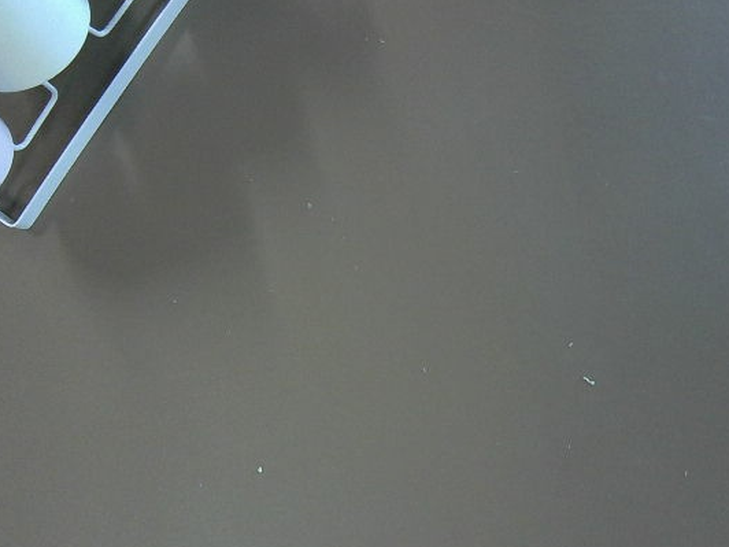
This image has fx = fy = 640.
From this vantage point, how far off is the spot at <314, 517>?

~385 mm.

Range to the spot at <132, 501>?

~394 mm.

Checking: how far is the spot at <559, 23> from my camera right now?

~386 mm.

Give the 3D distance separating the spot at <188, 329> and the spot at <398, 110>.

~186 mm.

